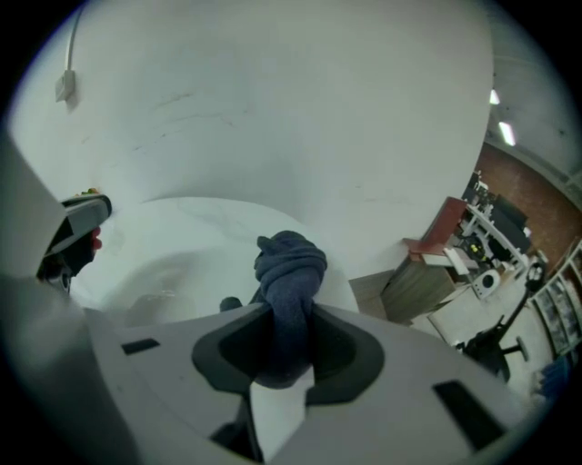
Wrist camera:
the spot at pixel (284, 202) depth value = 0.427 meters
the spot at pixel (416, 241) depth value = 0.709 meters
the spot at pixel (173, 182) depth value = 0.317 meters
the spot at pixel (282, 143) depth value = 0.315 meters
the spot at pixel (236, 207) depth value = 0.288 meters
